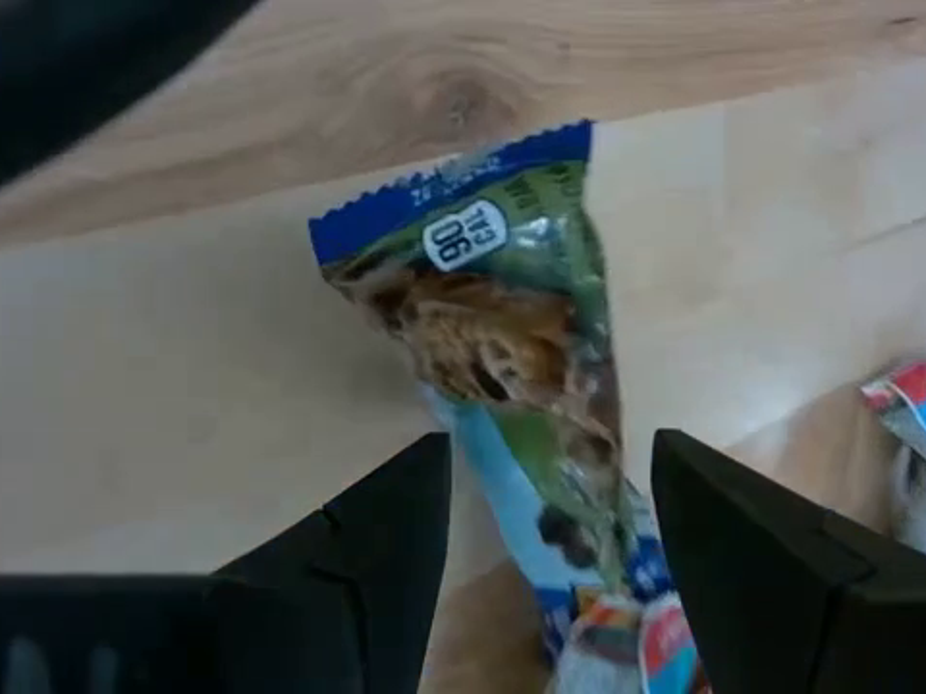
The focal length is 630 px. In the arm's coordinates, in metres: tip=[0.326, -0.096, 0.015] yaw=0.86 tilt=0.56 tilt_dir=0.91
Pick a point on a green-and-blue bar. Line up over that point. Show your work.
Green-and-blue bar: pixel (525, 417)
Going straight down, the gripper lands at: (558, 462)
Offset right in the picture ≈ -0.005 m
Offset up in the picture ≈ 0.009 m
Picture right, in the arm's axes = (cos(yaw), sin(yaw)) = (cos(0.86), sin(0.86)) = (0.652, 0.758)
Picture up, in the arm's axes = (-sin(yaw), cos(yaw)) = (-0.758, 0.652)
Move = offset right * picture right + offset up * picture up = -0.005 * (0.652, 0.758) + 0.009 * (-0.758, 0.652) = (-0.010, 0.002) m
Goal = tip + move = (0.326, -0.096) + (-0.010, 0.002) = (0.316, -0.094) m
Distance to move = sqrt((-0.010)^2 + 0.002^2) = 0.010 m
Already lined up (within 0.02 m)? 0.010 < 0.02, so yes
